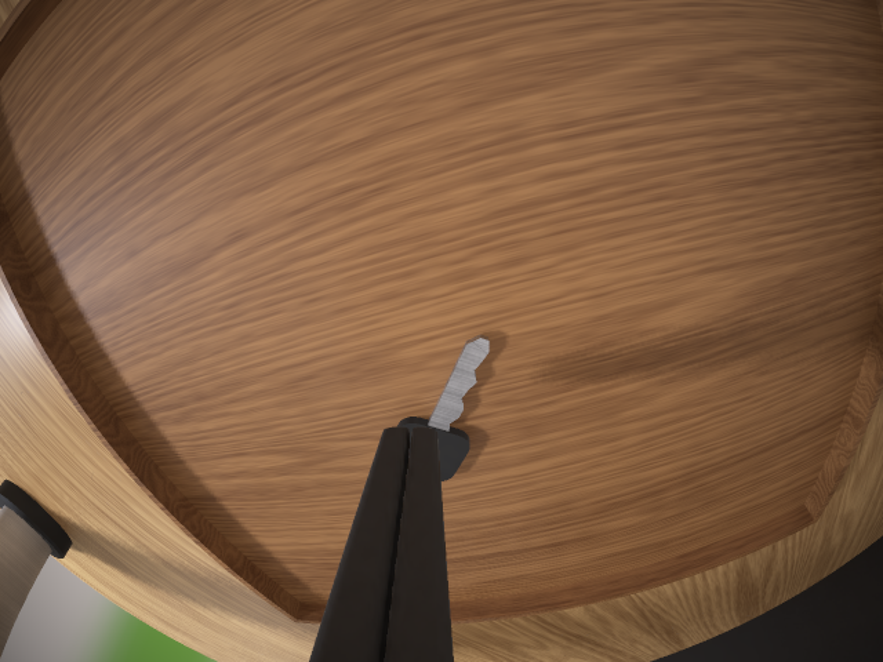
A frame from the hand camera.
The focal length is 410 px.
Could you estimate how far the key at pixel <453, 407> is from the camera? A rough figure will do. Tell me briefly.
Answer:
Approximately 11 centimeters.
The gripper tips — how far from the tray at pixel <436, 207>? A rough figure will do. Tell me briefly.
Answer:
About 5 centimeters.
What is the depth gap between the gripper fingertips and the spot at <246, 436>, along the approach direction only? A rough figure will do. Tell me briefly.
Answer:
2 centimeters ahead.
